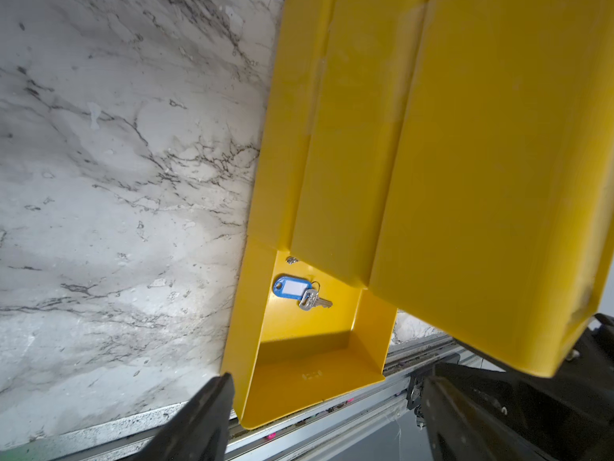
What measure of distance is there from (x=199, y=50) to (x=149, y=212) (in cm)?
11.8

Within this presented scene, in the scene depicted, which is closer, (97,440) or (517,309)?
(517,309)

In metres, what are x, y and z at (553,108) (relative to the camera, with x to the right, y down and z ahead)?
(0.076, -0.035, 0.077)

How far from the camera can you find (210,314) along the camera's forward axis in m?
0.243

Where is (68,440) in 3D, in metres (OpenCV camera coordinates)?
(-0.183, 0.152, 0.215)

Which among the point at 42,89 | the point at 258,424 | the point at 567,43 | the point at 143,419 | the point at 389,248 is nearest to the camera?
the point at 567,43

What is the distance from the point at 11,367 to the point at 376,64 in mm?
274

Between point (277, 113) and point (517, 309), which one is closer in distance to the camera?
point (517, 309)

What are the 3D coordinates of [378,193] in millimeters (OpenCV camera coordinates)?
(35, -16, 128)

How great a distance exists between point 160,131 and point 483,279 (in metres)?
0.216

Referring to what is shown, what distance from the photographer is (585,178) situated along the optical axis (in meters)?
0.069

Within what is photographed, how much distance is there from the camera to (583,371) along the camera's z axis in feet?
0.413

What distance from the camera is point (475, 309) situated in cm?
8.7

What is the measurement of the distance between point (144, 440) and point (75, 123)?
0.824 ft

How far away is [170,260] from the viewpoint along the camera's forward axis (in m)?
0.218

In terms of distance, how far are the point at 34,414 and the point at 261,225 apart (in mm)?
188

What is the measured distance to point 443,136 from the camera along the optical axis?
0.104 metres

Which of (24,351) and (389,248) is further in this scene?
(24,351)

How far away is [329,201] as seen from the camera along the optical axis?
15.5 centimetres

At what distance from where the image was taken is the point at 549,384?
0.422 ft

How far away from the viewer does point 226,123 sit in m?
0.225

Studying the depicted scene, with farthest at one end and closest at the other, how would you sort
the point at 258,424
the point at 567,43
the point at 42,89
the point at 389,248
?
the point at 258,424 → the point at 42,89 → the point at 389,248 → the point at 567,43

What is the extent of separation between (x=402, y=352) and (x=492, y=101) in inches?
17.89
